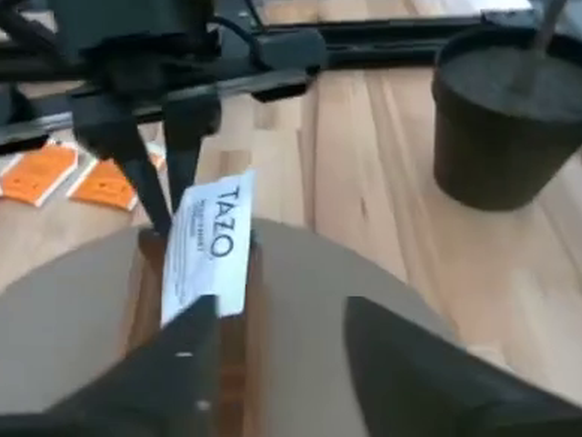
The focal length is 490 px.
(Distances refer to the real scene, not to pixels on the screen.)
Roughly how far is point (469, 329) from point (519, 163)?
118 mm

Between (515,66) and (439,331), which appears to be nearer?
(439,331)

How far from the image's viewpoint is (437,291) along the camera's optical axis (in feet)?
1.116

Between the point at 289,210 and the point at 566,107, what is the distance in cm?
20.0

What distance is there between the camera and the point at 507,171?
0.353 m

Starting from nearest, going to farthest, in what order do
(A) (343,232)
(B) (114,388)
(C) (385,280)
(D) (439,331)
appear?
1. (B) (114,388)
2. (D) (439,331)
3. (C) (385,280)
4. (A) (343,232)

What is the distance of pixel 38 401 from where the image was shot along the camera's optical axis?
0.278 m

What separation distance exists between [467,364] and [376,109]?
1.419ft

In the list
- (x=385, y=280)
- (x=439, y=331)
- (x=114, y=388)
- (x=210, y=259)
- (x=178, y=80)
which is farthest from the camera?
(x=385, y=280)

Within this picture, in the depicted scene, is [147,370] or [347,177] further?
[347,177]

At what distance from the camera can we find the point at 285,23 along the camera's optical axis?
1.977 ft

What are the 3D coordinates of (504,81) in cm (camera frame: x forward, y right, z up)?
(36.2, 15.0, 9.6)

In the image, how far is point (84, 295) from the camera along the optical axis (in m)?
0.331

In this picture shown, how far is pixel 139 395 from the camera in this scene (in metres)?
0.060

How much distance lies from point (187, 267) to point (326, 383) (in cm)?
13.8

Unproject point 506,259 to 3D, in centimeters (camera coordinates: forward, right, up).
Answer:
(36.0, 15.1, -3.0)

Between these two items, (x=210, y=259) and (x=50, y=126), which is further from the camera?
(x=50, y=126)

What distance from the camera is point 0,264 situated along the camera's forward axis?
1.153 ft

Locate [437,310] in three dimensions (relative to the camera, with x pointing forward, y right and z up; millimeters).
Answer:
(330, 96, -61)

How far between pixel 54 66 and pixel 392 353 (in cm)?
55.5

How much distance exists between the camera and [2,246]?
36.3 centimetres

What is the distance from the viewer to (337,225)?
14.99 inches

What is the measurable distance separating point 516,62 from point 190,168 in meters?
0.274
